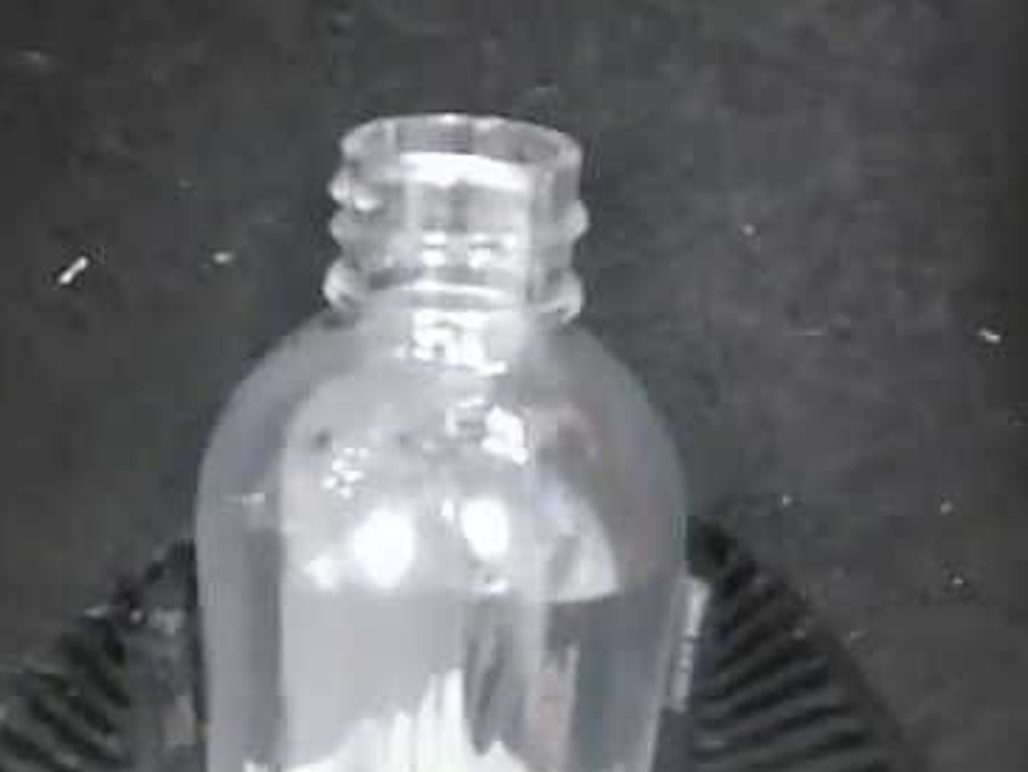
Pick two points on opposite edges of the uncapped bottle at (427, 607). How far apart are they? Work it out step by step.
Actual size ≈ 4.6 cm
Edge pixels: (199, 611), (701, 603)
Size in the image = √((701 - 199)² + (611 - 603)²) = 502 px
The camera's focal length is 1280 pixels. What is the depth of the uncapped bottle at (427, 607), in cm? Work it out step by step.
Distance = focal length · actual size / size in the image = 1280 · 4.6 / 502 = 11.7 cm
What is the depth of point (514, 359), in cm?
11.1
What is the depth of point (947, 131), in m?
0.116
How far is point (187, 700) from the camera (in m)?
0.113
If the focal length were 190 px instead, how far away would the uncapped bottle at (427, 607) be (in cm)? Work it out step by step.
Distance = focal length · actual size / size in the image = 190 · 4.6 / 502 = 1.7 cm
